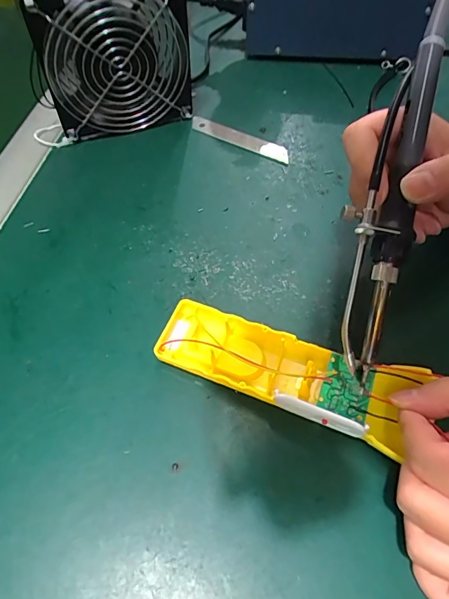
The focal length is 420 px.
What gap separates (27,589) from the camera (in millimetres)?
208

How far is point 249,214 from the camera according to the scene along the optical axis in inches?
13.18

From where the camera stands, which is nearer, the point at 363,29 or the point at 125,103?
the point at 125,103

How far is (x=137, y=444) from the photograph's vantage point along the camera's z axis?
0.247 meters

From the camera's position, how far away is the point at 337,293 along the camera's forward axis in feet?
0.974

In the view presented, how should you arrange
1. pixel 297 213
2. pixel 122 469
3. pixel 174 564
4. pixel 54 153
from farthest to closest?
pixel 54 153
pixel 297 213
pixel 122 469
pixel 174 564

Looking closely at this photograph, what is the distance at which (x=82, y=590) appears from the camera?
0.209 meters

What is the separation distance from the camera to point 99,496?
0.232 meters

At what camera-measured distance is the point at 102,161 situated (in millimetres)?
378

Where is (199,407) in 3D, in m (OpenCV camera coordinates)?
(-0.015, 0.065, 0.257)

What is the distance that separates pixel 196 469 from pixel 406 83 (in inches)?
9.63

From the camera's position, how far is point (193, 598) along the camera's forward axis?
0.208m

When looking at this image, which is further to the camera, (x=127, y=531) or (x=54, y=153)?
(x=54, y=153)

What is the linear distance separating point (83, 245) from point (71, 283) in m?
0.036

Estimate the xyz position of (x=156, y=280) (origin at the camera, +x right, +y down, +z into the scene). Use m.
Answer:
(-0.049, -0.014, 0.302)

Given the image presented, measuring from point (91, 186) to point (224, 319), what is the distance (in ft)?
0.593

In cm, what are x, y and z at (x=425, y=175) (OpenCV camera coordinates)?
(10.1, -6.3, 21.3)

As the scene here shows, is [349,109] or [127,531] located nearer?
[127,531]

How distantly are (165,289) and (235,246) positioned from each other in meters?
0.063

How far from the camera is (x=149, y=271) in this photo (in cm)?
30.6

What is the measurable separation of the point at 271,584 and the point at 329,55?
465 mm

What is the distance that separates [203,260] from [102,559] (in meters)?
0.193

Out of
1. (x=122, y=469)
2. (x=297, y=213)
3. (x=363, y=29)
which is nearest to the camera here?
(x=122, y=469)
